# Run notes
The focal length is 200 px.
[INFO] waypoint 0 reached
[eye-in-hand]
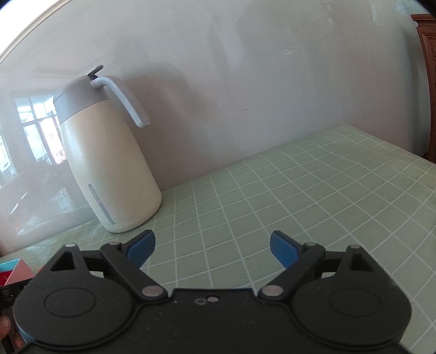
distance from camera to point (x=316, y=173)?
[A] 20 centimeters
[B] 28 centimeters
B
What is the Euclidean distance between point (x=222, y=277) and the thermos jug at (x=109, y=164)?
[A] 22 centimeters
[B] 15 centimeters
A
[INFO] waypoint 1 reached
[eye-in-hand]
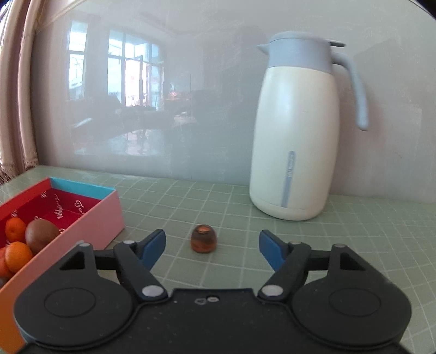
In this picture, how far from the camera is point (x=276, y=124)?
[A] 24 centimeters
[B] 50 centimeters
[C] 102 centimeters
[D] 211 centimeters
A
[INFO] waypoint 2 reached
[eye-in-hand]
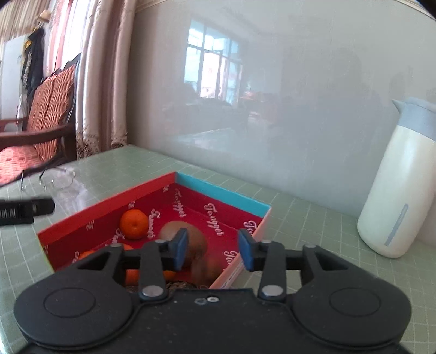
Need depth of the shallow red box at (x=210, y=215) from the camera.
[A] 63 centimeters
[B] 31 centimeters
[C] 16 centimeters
B
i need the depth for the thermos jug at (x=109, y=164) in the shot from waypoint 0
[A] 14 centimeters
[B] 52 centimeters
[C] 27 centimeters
C
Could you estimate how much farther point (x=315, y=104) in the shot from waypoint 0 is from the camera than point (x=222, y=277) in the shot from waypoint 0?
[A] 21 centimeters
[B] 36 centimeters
A
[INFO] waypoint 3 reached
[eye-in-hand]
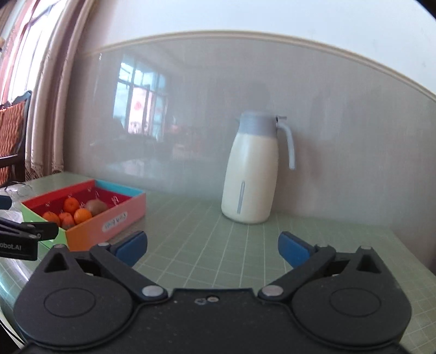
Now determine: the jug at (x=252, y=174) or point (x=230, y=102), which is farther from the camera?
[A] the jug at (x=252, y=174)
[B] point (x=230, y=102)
B
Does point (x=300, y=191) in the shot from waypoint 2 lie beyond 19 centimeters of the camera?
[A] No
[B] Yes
B
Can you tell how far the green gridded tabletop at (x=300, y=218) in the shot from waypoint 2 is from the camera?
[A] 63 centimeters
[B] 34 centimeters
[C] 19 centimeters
B
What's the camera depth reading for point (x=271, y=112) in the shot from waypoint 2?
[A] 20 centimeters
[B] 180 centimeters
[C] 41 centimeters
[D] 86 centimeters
C
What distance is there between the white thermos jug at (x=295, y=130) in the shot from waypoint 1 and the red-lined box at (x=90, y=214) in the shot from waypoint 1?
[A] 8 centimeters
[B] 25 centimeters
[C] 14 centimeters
B
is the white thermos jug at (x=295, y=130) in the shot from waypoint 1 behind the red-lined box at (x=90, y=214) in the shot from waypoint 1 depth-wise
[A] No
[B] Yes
B
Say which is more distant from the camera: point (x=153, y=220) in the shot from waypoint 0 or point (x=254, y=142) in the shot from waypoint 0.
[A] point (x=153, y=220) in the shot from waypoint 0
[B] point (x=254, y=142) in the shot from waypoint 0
B
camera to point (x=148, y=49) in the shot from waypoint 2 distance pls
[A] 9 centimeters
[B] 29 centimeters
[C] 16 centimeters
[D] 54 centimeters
D
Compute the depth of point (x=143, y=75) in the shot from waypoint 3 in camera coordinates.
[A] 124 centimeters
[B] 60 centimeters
B
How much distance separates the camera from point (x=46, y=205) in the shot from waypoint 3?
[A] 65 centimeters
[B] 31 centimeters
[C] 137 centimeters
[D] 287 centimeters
B
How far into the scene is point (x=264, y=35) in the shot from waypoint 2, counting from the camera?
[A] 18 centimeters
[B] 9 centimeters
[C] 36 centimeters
C
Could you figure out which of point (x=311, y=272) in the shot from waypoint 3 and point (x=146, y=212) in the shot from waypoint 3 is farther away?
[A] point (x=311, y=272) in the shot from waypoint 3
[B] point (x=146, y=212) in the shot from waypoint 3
B
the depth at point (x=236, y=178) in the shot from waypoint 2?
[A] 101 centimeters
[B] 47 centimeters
B
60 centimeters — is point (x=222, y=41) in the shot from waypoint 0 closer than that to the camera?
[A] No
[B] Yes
B
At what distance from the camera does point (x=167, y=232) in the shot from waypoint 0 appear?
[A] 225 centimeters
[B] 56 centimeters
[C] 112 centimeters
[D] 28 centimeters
D
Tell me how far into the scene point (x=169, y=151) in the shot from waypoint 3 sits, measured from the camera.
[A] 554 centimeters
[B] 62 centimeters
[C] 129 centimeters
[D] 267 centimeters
B
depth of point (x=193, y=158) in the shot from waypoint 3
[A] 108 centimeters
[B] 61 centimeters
B
